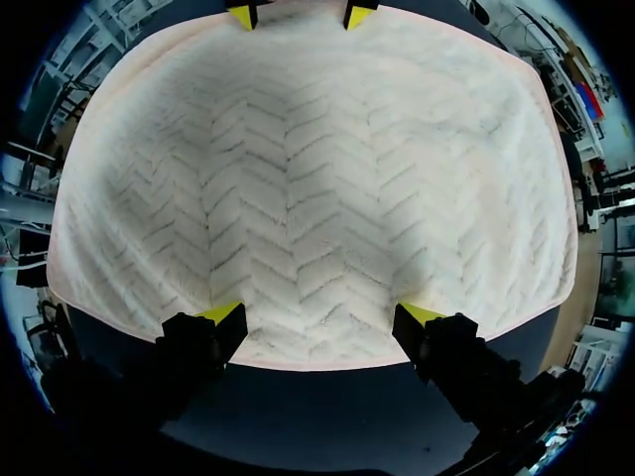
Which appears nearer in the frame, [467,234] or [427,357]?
[427,357]

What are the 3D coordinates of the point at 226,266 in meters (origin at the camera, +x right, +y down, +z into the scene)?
(-0.054, 0.017, 0.108)

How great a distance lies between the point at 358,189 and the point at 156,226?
0.136m

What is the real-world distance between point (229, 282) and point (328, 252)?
0.058 meters

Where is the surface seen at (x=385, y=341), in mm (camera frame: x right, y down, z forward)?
(36, 61, 106)

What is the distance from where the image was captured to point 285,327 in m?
0.106

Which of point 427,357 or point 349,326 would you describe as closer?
point 427,357

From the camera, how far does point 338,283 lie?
107mm

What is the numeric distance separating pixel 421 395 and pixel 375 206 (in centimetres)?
14.0

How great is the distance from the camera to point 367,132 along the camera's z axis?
0.115 metres

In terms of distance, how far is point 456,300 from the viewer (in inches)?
4.21

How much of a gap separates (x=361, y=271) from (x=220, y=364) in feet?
0.272

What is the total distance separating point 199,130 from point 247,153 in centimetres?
4.9

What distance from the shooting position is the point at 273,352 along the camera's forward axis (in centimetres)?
10.5

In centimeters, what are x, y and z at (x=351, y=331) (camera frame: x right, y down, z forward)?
(1.6, 5.3, 10.6)

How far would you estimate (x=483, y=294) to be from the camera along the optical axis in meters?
0.107

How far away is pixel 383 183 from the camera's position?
11.2 cm

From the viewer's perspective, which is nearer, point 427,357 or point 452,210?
point 427,357

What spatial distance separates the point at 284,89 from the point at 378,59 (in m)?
0.083

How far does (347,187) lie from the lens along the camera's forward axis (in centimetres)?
11.2

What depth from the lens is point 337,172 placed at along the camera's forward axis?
0.113 m
